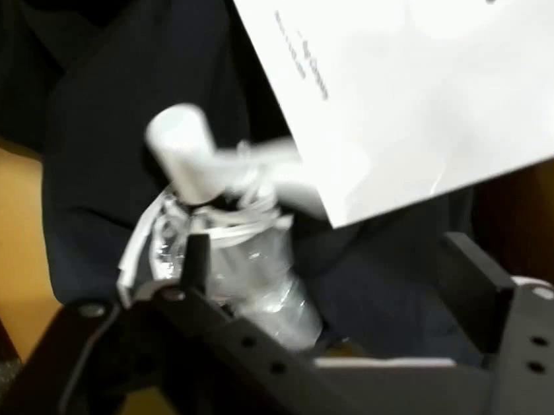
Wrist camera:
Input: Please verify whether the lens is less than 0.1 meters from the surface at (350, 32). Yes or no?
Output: No
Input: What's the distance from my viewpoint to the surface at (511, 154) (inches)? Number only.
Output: 9.9
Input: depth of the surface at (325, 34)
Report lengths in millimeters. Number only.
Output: 280
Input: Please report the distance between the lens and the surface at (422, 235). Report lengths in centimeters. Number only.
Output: 31.9
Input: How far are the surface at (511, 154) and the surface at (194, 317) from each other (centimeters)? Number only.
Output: 20.4
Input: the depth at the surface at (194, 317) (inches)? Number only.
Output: 4.3
